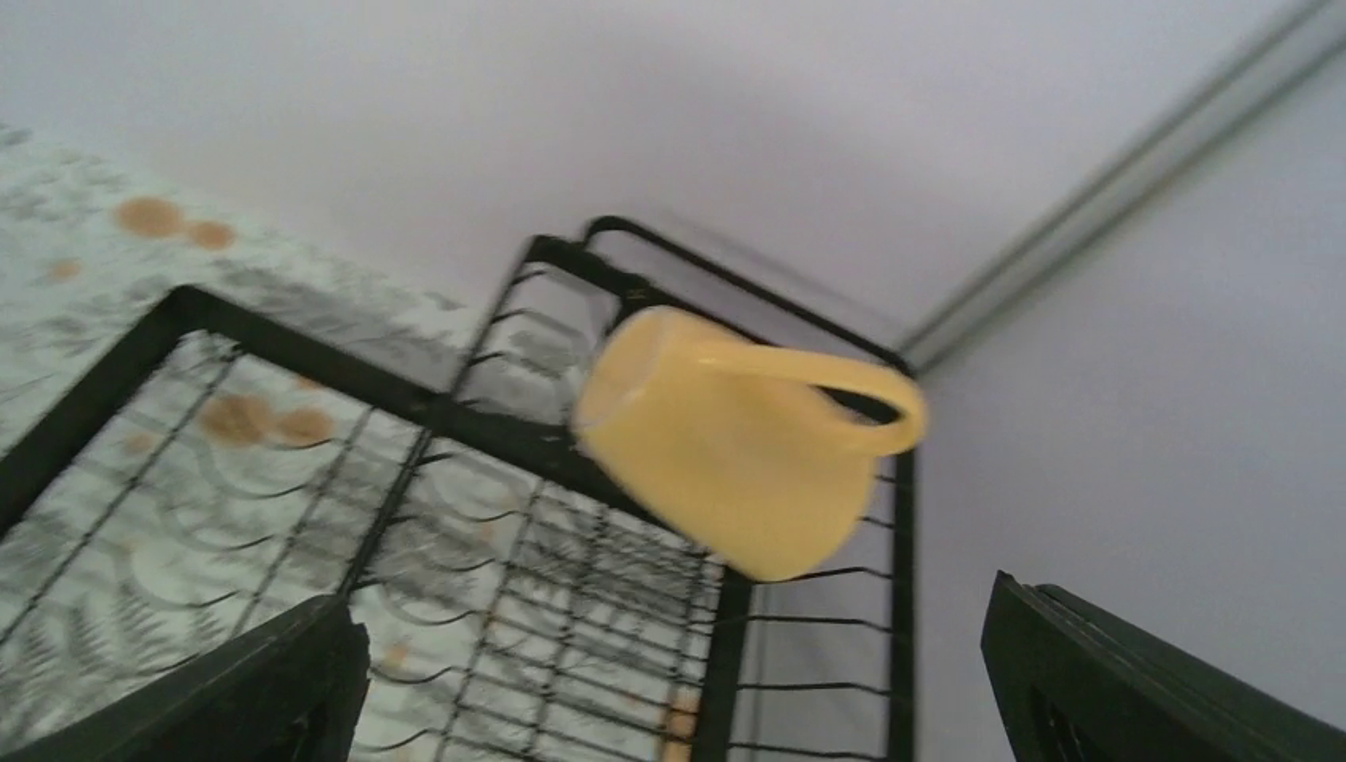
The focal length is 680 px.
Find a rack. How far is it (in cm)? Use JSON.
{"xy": [624, 638], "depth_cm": 47.5}
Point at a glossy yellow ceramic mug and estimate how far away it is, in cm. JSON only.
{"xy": [708, 427], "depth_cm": 23.9}
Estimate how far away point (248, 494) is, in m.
0.43
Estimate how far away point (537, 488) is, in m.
0.50
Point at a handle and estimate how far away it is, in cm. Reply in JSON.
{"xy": [800, 365], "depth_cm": 23.4}
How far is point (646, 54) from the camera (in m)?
0.37
